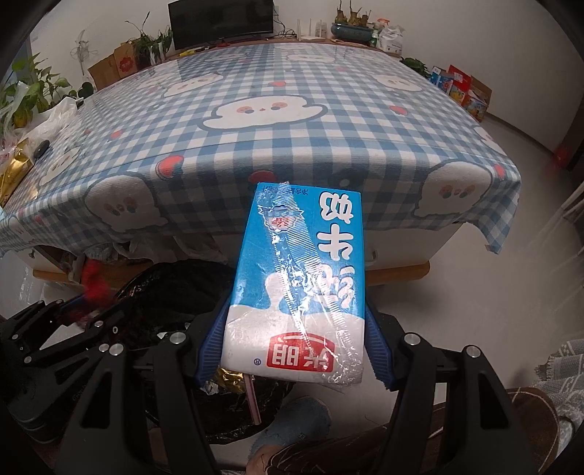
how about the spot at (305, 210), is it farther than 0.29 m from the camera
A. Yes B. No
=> B
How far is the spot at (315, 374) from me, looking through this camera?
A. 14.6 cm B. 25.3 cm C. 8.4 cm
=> C
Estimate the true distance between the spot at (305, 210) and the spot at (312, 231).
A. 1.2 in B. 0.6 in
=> B
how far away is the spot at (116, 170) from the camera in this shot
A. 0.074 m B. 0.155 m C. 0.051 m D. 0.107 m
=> B
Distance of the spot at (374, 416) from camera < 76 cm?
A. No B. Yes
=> B
